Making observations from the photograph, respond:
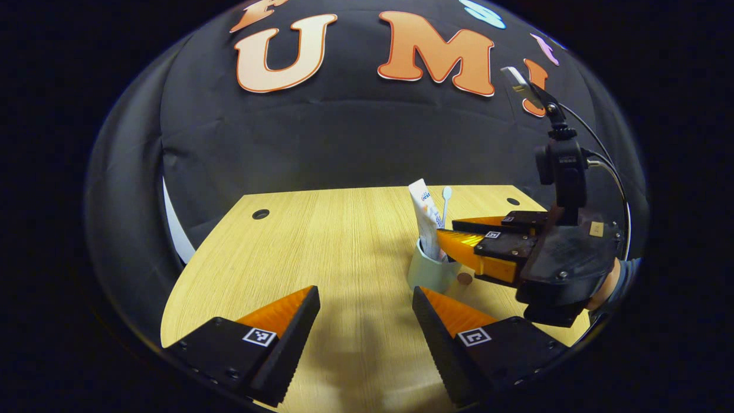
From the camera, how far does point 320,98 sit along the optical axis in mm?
419

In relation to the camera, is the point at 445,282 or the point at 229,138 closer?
the point at 445,282

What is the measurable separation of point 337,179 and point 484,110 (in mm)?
559

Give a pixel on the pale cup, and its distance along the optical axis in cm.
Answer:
(429, 272), 24.2 cm

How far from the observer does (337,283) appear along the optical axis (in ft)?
0.980

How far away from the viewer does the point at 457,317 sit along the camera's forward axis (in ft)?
0.294

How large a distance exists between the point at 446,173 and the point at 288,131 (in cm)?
52.7

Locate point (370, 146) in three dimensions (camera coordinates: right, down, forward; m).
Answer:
(0.010, -0.199, 0.522)

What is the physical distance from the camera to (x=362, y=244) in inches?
15.39

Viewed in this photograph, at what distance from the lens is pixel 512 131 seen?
0.495 m

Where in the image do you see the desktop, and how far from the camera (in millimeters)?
[319, 241], 397 millimeters

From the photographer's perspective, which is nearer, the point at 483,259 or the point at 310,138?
the point at 483,259

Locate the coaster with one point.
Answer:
[464,279]

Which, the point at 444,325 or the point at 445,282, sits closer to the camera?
the point at 444,325

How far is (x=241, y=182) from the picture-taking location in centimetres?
53.7

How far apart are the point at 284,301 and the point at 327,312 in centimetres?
17.0

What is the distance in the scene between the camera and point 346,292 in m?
0.282

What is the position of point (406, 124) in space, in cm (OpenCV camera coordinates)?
(11.4, -26.8, 48.5)

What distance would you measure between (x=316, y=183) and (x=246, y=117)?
13.17 inches

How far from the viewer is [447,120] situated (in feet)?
1.572
